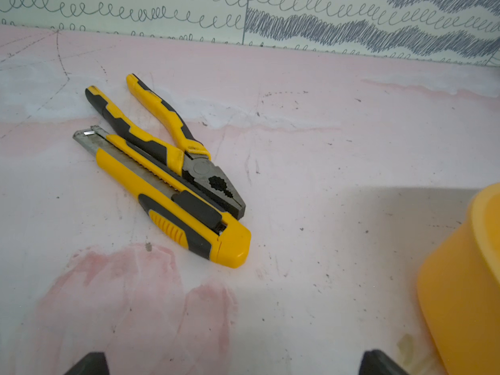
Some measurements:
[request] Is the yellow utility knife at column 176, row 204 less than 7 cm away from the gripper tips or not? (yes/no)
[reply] no
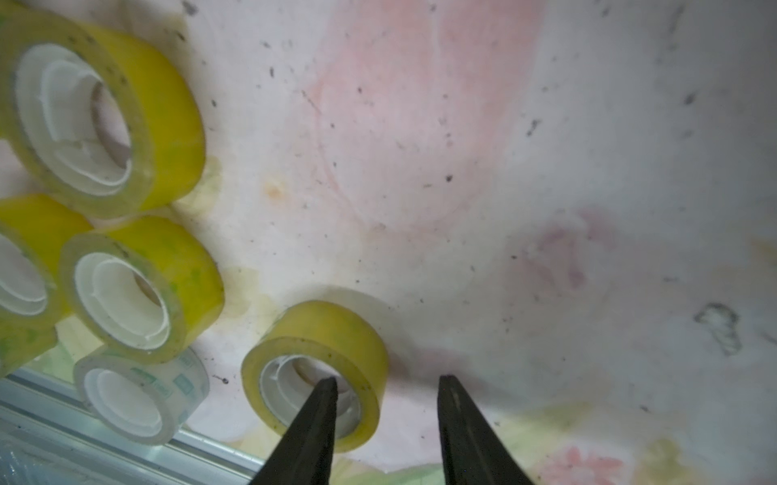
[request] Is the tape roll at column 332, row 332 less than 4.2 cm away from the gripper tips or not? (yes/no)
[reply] yes
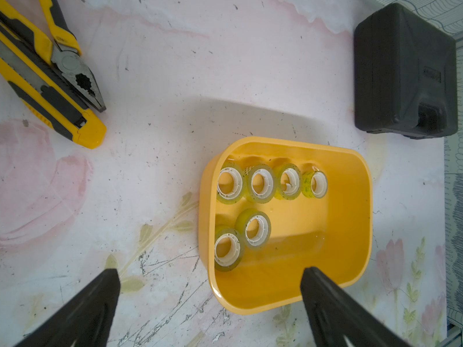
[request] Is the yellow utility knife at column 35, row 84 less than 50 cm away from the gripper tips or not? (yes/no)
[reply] yes
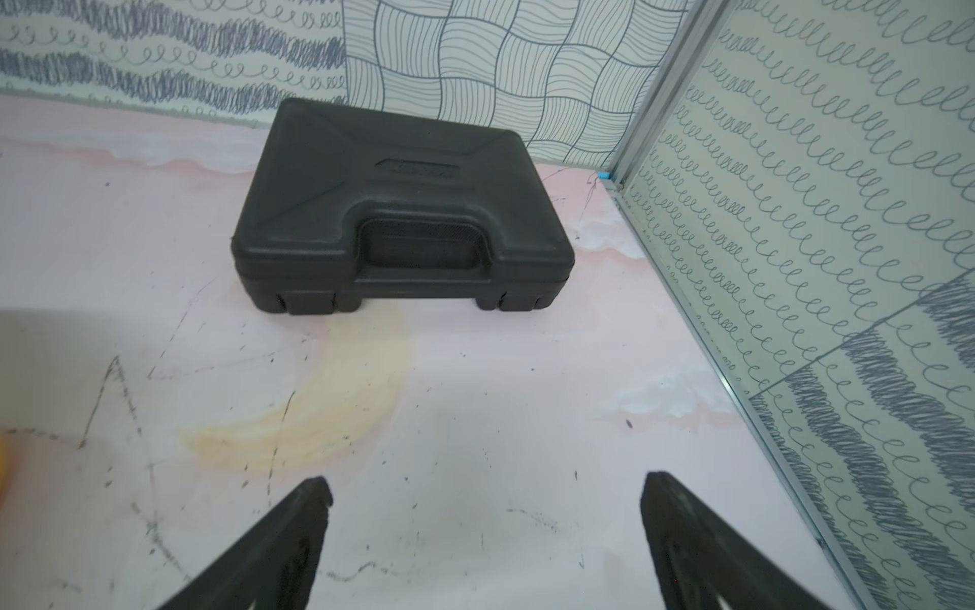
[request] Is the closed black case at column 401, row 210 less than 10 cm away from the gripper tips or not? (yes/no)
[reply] no
